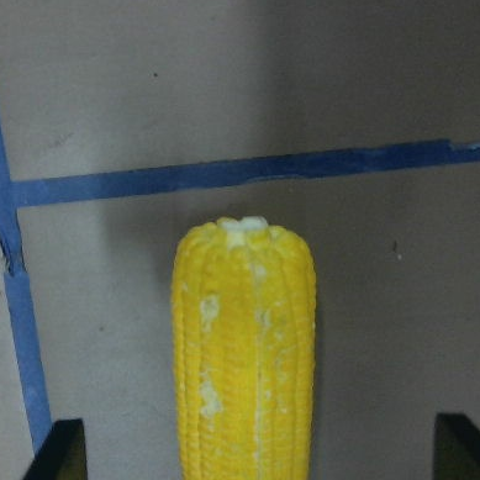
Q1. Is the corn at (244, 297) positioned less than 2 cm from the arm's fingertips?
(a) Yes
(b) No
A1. b

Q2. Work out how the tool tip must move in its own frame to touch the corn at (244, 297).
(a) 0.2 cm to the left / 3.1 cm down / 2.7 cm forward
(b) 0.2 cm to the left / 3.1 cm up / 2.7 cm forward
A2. b

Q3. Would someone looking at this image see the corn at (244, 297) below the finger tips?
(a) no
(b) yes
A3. a

